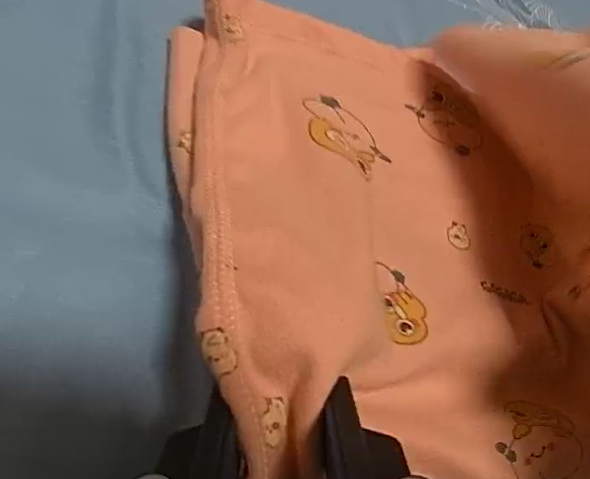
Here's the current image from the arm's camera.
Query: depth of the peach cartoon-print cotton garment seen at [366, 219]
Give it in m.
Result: Estimated at 0.168 metres.
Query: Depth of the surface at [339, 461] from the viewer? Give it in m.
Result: Estimated at 0.088 metres.
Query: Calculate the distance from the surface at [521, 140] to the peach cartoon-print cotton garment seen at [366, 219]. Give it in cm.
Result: About 7.5 centimetres.
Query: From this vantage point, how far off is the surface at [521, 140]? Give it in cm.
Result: It's roughly 18.5 centimetres from the lens.
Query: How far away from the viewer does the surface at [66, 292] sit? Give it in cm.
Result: Roughly 14.2 centimetres from the viewpoint.
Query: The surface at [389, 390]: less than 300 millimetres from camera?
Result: yes
